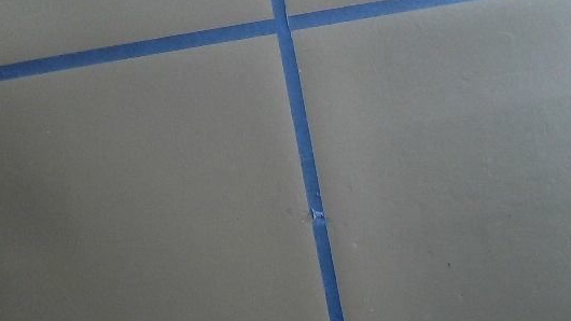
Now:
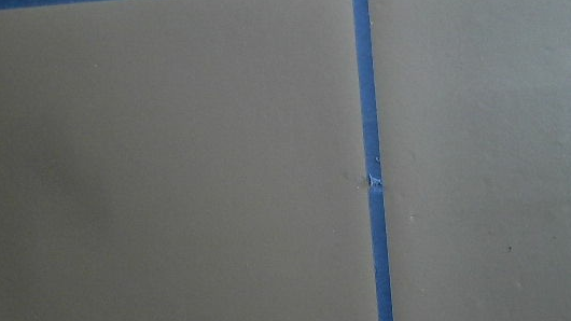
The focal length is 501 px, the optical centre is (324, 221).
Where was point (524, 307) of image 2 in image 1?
[467, 317]
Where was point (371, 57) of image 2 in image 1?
[302, 101]
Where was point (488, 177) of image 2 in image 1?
[422, 201]
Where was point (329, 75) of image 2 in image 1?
[265, 121]
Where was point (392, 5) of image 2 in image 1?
[317, 53]
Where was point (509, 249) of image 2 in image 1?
[448, 265]
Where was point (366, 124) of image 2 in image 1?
[304, 163]
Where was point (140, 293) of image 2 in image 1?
out of view
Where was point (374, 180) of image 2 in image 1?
[316, 213]
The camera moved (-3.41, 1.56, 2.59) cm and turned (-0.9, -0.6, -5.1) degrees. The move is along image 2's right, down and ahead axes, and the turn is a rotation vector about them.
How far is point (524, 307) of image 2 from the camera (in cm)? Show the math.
Same point in image 1: (467, 317)
Lens distortion: small
Corrected for the turn = (467, 317) rotated by (0.9, 0.6, 5.1) degrees = (463, 322)
Disparity in x = 463 - 524 = -61 px
Pixels from centre = 463 - 324 = 139 px
Depth = (focal length × move right - pixels from centre × move ahead) / disparity = (501 × (-3.41) - 139 × 2.59) / (-61) = (-1708.41 - 360.01) / (-61) = -2068.42 / (-61) = 33.9 cm
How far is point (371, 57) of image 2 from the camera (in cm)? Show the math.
Same point in image 1: (302, 101)
Lens distortion: small
Corrected for the turn = (302, 101) rotated by (0.9, 0.6, 5.1) degrees = (318, 91)
Disparity in x = 318 - 371 = -53 px
Pixels from centre = 318 - 324 = -6 px
Depth = (focal length × move right - pixels from centre × move ahead) / disparity = (501 × (-3.41) - (-6) × 2.59) / (-53) = (-1708.41 - (-15.54)) / (-53) = -1692.87 / (-53) = 31.9 cm
